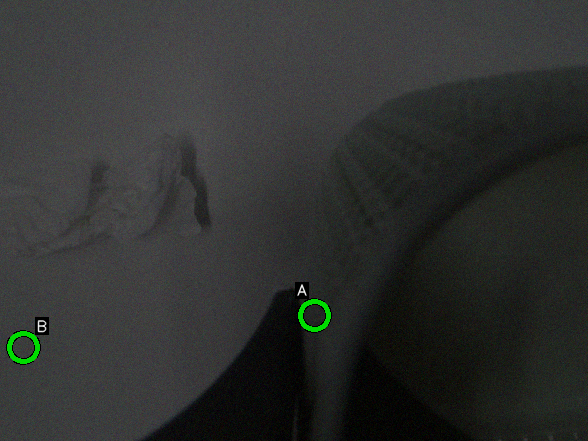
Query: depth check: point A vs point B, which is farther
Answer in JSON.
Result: {"answer": "point B"}
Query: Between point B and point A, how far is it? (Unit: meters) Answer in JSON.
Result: {"answer_m": 0.180}
